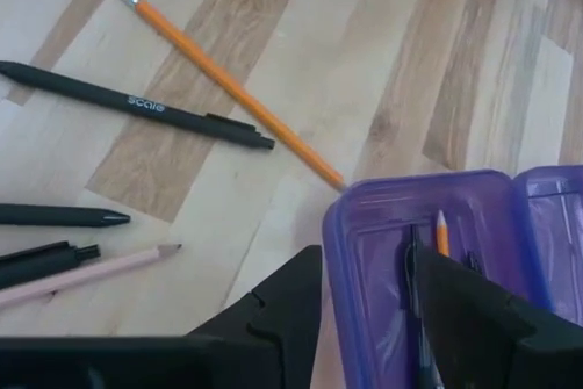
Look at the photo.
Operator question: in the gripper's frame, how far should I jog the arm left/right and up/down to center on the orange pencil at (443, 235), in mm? right 64 and down 60
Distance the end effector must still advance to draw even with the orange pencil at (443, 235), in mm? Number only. 137
